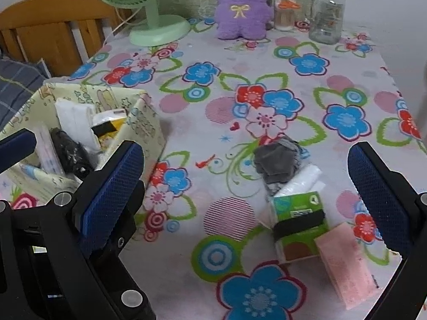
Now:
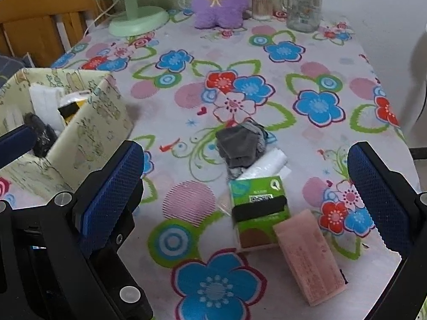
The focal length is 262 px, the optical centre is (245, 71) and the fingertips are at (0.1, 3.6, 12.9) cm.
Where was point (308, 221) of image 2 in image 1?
[345, 233]
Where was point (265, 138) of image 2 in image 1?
[300, 153]
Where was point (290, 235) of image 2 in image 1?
[330, 246]
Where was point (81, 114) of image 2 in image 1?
[121, 136]
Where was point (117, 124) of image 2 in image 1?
[152, 142]
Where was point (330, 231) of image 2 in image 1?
[362, 240]
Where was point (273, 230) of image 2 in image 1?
[314, 242]
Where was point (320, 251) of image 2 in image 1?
[356, 260]
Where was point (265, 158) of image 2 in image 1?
[302, 174]
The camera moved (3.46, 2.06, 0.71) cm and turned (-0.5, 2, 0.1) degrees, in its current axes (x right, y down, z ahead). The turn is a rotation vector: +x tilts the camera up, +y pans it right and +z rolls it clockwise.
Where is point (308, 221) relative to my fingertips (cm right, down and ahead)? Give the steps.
Match in image 1: (345, 233)
Lens distortion: too large to triangulate
Depth ≈ 20.4 cm
Right of the camera ≈ 5.7 cm
Down from the camera ≈ 13.6 cm
Offset = (right, down, depth) - fingertips = (5.7, 13.6, 20.4) - (0.1, 3.6, 12.9) = (5.6, 10.0, 7.5) cm
Between the fingers? no
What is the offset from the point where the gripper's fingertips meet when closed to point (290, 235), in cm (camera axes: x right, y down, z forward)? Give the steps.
Match in image 1: (330, 246)
Lens distortion: too large to triangulate
Depth ≈ 19.4 cm
Right of the camera ≈ 4.0 cm
Down from the camera ≈ 14.3 cm
Offset = (right, down, depth) - fingertips = (4.0, 14.3, 19.4) - (0.1, 3.6, 12.9) = (3.9, 10.7, 6.5) cm
Between the fingers? no
